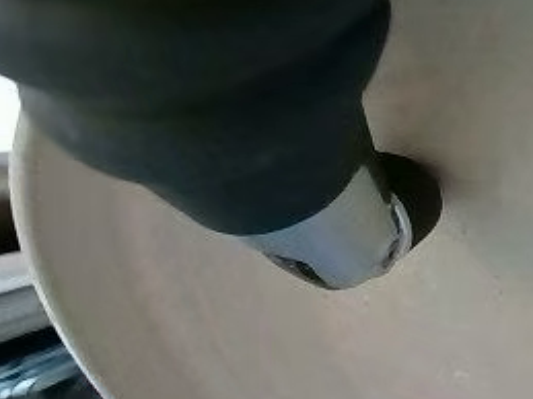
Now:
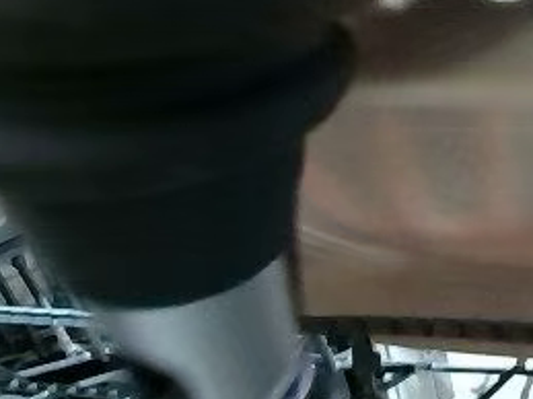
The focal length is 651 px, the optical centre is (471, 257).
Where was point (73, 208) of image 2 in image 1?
on the gripper
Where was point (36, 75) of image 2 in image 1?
on the gripper
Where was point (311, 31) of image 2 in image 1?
on the gripper
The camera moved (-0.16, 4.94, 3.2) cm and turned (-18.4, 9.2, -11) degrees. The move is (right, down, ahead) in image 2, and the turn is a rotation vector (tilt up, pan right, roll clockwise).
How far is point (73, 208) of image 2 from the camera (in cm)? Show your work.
Match in image 1: it moves with the camera, so can't triangulate
Depth by eye ≈ 6.1 cm
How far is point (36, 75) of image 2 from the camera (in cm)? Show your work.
Match in image 1: it moves with the camera, so can't triangulate
Depth by eye ≈ 5.3 cm
